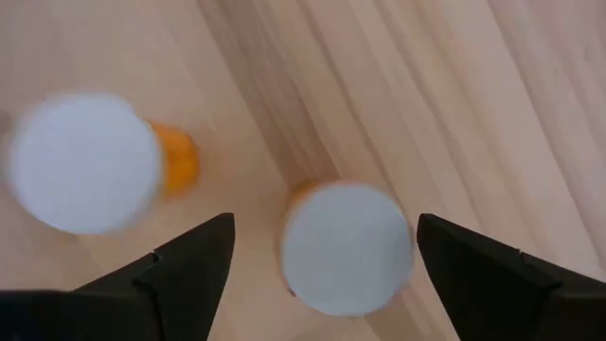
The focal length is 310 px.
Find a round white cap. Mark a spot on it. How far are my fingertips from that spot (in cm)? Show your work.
Where the fingertips would meet: pixel (329, 224), depth ≈ 10.9 cm
Round white cap: pixel (346, 242), depth ≈ 10.6 cm
Forward = object depth - fingertip depth = 10.6 - 10.9 = -0.3 cm
Right of the fingertips ≈ 0.6 cm
Down from the fingertips ≈ 0.6 cm
Straight-line distance = √(forward² + right² + down²) = √((-0.3)² + 0.6² + 0.6²) = 0.9 cm
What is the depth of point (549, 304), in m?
0.058
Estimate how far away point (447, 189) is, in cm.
17.9
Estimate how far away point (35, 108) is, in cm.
16.0
